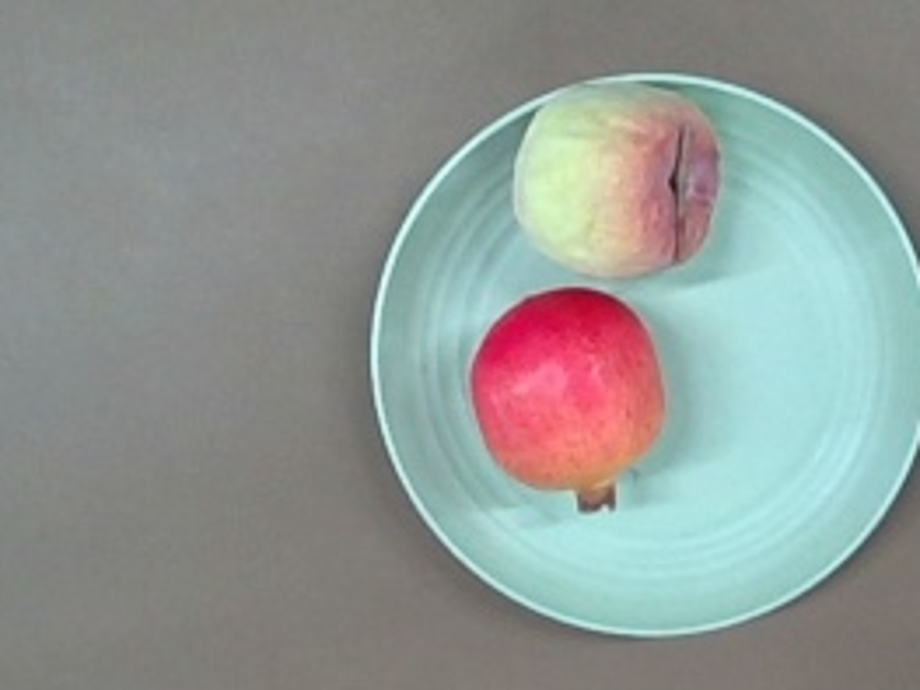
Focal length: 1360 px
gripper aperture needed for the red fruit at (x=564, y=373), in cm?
I'd say 7.2 cm.
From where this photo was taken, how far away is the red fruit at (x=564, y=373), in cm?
Around 48.8 cm.
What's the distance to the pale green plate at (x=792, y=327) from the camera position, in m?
I'd say 0.562 m.
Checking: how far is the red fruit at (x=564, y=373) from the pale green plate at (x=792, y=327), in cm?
Somewhere around 11.9 cm.
